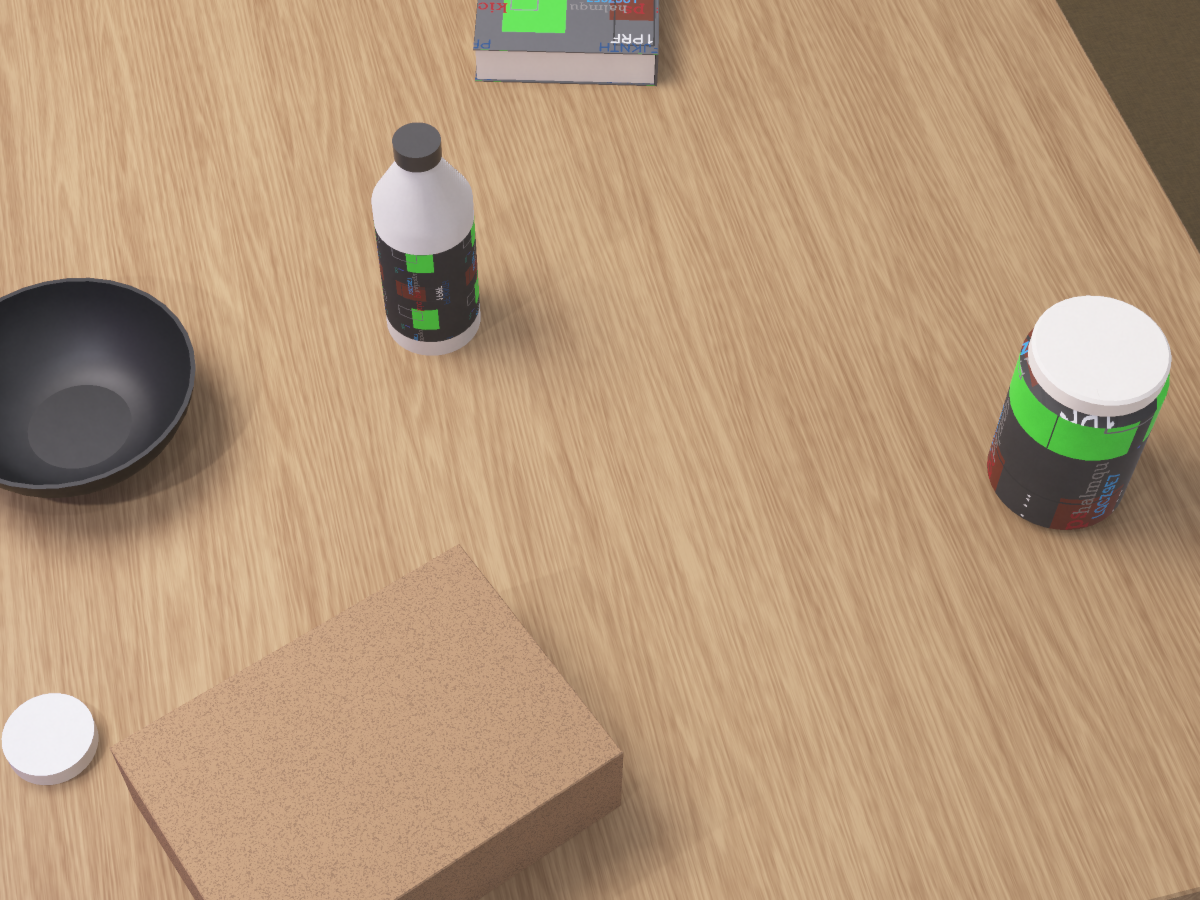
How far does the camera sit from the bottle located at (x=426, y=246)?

1209 millimeters

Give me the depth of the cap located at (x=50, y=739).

1122 millimeters

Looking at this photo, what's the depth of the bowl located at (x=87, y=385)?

1279 millimeters

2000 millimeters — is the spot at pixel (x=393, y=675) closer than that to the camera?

Yep

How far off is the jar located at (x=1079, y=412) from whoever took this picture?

1129 millimeters

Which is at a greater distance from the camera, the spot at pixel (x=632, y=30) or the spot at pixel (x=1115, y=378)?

The spot at pixel (x=632, y=30)

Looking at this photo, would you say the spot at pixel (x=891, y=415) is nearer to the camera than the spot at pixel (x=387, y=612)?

Nope

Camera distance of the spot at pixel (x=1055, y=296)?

1337 millimeters

